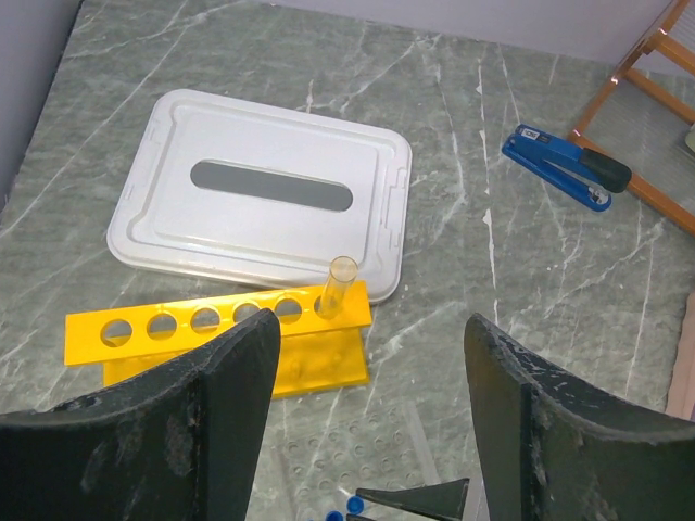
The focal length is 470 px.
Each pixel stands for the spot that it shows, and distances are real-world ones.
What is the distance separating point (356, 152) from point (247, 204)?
137 mm

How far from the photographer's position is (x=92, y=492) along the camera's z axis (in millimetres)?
61

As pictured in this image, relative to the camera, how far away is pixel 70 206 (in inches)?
19.52

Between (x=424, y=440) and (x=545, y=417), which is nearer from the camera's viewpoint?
(x=545, y=417)

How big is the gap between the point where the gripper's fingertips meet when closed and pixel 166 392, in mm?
76

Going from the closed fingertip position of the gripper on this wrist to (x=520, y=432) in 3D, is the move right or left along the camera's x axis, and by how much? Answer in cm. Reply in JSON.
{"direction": "right", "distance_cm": 2.3}

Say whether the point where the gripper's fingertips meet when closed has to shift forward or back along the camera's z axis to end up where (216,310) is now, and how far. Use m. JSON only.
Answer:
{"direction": "forward", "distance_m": 0.229}

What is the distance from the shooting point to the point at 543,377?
88 mm

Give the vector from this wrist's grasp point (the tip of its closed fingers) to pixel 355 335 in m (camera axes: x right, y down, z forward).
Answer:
(0.001, 0.055, 0.310)

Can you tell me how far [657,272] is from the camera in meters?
0.539

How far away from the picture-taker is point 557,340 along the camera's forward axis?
49.4cm

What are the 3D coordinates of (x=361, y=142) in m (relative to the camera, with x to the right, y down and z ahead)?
(0.017, -0.137, 0.547)

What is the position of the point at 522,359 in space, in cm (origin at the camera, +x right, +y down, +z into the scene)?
(3.8, 2.2, 9.9)

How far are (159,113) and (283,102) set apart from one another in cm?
13.8

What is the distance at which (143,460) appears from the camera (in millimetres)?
70

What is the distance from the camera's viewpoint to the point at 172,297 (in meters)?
0.472

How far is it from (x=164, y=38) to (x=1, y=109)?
190mm

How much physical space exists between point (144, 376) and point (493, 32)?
68.6 cm

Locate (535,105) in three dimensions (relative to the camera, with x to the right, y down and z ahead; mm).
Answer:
(256, -210, 614)

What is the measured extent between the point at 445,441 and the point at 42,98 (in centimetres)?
59.2

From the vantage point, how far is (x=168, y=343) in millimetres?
366

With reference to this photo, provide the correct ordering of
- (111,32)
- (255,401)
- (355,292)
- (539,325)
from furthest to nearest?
(111,32)
(539,325)
(355,292)
(255,401)

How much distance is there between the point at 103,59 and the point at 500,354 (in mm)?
616

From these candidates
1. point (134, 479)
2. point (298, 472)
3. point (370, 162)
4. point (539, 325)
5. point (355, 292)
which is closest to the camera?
point (134, 479)

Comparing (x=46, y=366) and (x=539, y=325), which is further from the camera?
(x=539, y=325)

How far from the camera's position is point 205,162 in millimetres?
514

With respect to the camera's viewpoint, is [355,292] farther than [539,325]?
No
